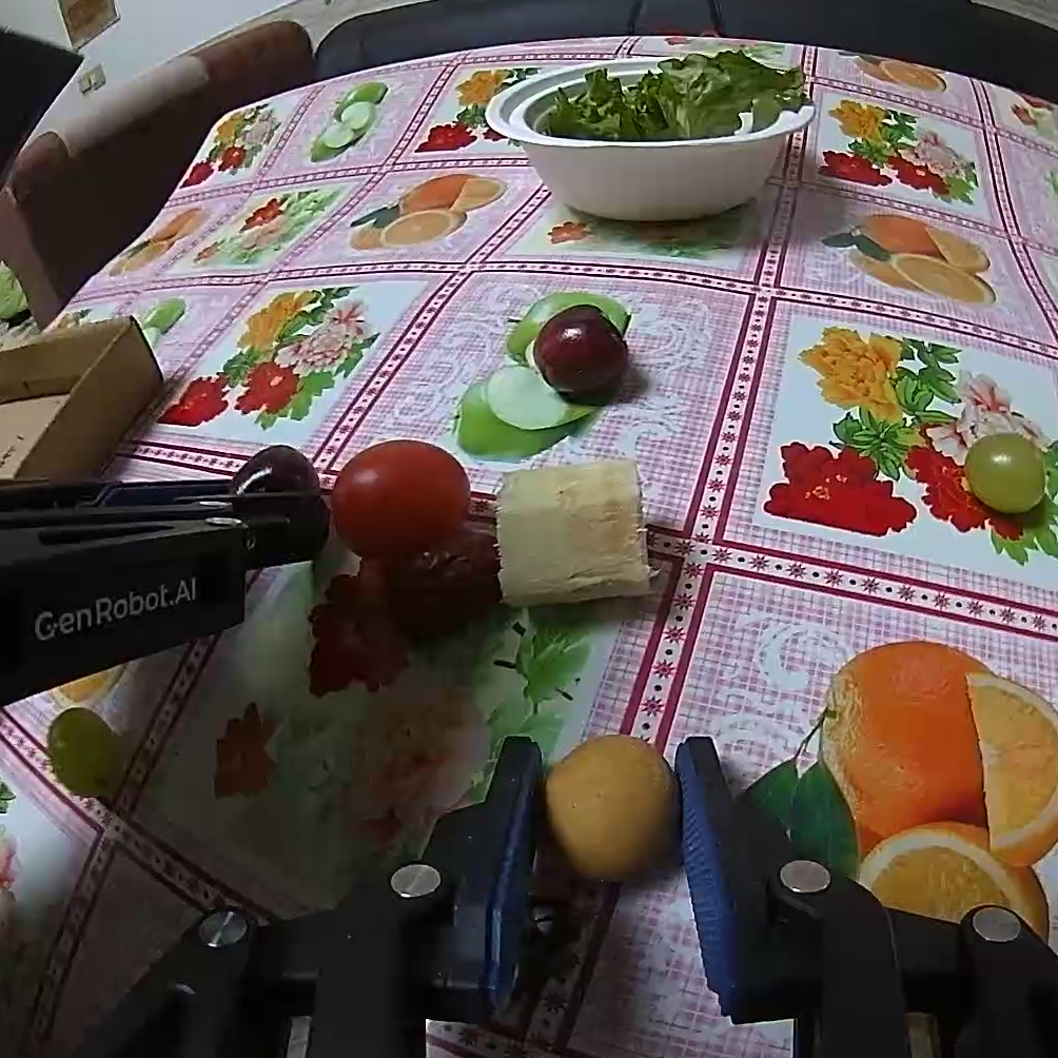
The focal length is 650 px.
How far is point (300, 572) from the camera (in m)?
0.167
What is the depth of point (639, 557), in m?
0.136
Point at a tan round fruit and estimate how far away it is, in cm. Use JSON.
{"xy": [612, 798], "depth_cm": 10.4}
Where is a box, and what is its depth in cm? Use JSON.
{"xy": [85, 385], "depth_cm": 18.8}
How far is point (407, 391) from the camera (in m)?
0.206
